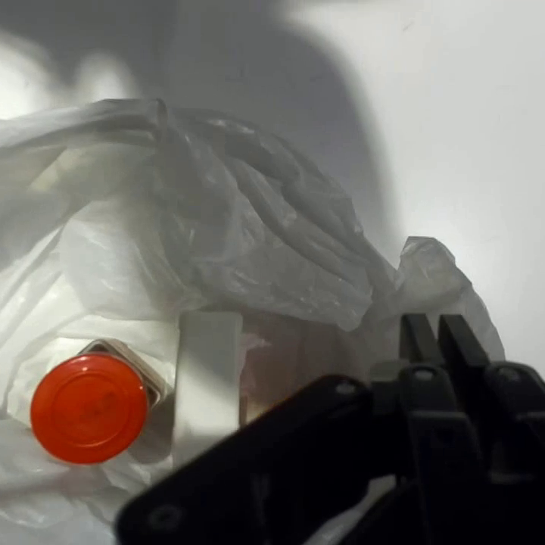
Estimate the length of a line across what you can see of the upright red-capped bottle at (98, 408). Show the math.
Real span ~ 4.4 cm
Opposite edges: (56, 366), (133, 443)
Apparent span = sqrt((133 - 56)**2 + (443 - 366)**2) = 109 px
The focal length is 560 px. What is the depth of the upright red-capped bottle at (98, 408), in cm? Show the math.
Depth = focal length * real span / apparent span = 560 * 4.4 / 109 = 22.6 cm
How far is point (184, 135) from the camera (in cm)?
26.9
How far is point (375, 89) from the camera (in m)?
0.389
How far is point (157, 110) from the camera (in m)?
0.261
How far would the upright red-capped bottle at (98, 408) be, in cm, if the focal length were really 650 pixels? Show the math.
Depth = focal length * real span / apparent span = 650 * 4.4 / 109 = 26.2 cm
